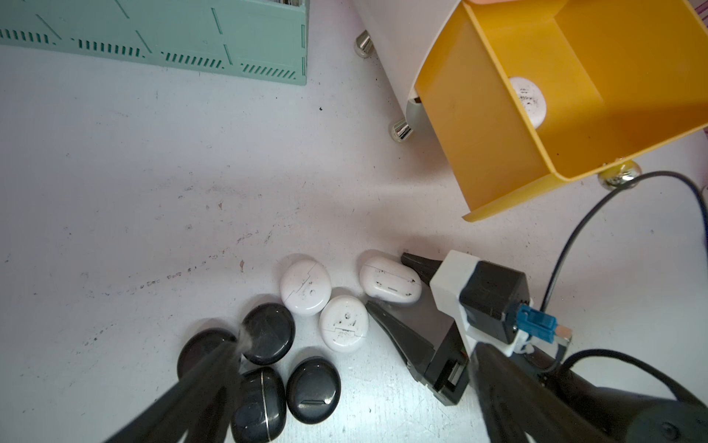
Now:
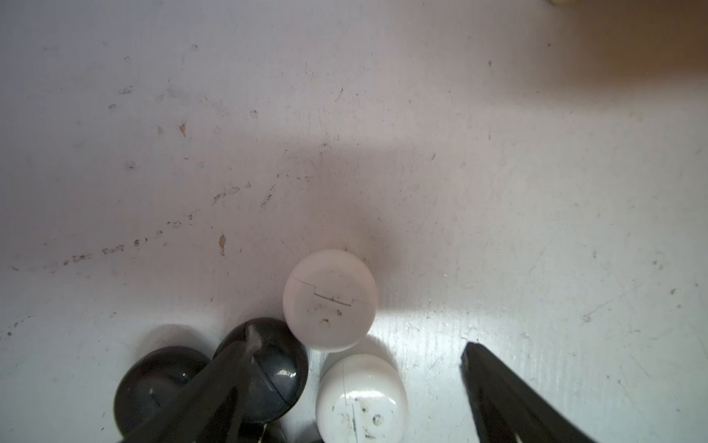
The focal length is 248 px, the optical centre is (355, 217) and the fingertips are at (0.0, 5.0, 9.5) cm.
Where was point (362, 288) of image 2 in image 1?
[323, 275]
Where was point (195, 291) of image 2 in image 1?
[224, 295]
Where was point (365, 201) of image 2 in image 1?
[321, 235]
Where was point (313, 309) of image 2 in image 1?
[297, 289]
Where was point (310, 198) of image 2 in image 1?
[291, 236]
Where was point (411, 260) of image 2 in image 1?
[349, 262]
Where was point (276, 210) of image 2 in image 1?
[272, 243]
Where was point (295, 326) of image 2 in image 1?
[288, 301]
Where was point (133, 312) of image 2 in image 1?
[183, 313]
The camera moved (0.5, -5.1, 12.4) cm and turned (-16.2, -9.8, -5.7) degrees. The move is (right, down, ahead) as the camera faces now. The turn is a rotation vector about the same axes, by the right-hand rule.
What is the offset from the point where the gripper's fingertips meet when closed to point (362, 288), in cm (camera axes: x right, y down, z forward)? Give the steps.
Match in image 1: (323, 275)
Lens distortion: small
Corrected for the turn = (323, 275) rotated by (16.2, 9.8, 5.7) degrees = (364, 202)
Shift in y = 202 - 288 = -86 px
Pixels from centre = 202 - 217 = -15 px
Depth = (focal length * move down - pixels from centre * move ahead) / shift = (248 * (-5.1) - (-15) * 12.4) / (-86) = (-1264.8 - (-186)) / (-86) = -1078.8 / (-86) = 12.5 cm
Right of the camera: about 0.4 cm
Down from the camera: about 3.3 cm
Offset = (right, down, depth) - fingertips = (0.4, 3.3, 12.5) - (0.0, 5.0, 9.5) = (0.4, -1.7, 3.0) cm
If I closed now, would that point be between the fingertips? no
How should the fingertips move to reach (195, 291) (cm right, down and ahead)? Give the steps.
Match in image 1: (224, 295)
Lens distortion: small
Corrected for the turn = (224, 295) rotated by (16.2, 9.8, 5.7) degrees = (275, 210)
Shift in y = 210 - 291 = -81 px
Pixels from centre = 210 - 217 = -7 px
Depth = (focal length * move down - pixels from centre * move ahead) / shift = (248 * (-5.1) - (-7) * 12.4) / (-81) = (-1264.8 - (-86.8)) / (-81) = -1178 / (-81) = 14.5 cm
Right of the camera: about -9.4 cm
Down from the camera: about 4.0 cm
Offset = (right, down, depth) - fingertips = (-9.4, 4.0, 14.5) - (0.0, 5.0, 9.5) = (-9.4, -1.0, 5.0) cm
If I closed now, would that point be between the fingertips? no
